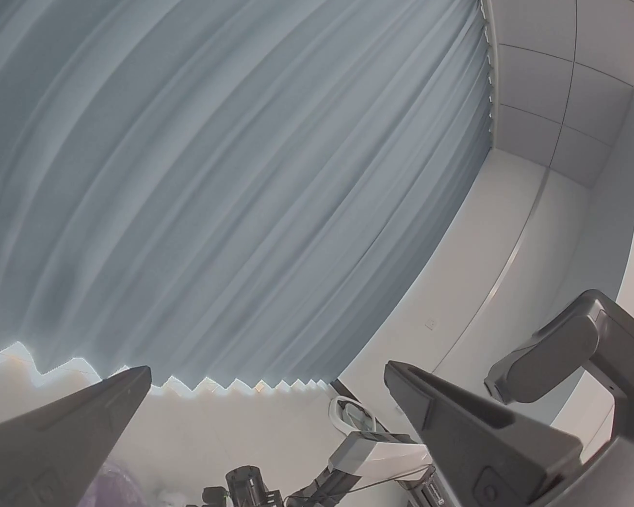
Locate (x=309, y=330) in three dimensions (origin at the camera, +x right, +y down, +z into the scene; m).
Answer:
(-0.032, 0.389, 1.257)

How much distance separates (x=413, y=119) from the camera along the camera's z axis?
100.1 cm

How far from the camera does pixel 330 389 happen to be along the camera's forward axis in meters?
2.011

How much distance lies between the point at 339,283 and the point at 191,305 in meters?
0.705

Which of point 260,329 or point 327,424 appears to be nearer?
point 260,329

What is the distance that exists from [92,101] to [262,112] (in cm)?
41.0

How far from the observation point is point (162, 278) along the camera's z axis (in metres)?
0.589

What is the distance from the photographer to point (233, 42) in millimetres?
442

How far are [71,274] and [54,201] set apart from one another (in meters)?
0.170

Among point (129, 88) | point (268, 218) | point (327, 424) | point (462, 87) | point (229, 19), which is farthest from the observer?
point (327, 424)

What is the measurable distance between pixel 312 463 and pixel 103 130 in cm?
151.4

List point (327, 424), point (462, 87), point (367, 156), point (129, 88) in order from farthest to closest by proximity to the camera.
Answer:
point (327, 424)
point (462, 87)
point (367, 156)
point (129, 88)

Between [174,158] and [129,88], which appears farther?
[174,158]

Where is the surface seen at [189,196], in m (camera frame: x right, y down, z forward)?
(-0.321, -0.147, 0.575)

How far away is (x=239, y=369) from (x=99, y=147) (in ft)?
3.362

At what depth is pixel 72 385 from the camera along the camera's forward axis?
505 millimetres

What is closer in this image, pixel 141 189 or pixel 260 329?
pixel 141 189

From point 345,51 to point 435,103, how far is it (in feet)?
2.130

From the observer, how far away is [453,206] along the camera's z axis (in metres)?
1.862

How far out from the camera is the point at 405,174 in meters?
1.150

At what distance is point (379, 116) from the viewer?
0.851 m

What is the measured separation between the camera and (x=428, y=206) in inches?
58.86

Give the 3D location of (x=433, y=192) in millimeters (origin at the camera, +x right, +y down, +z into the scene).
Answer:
(711, -358, 1461)
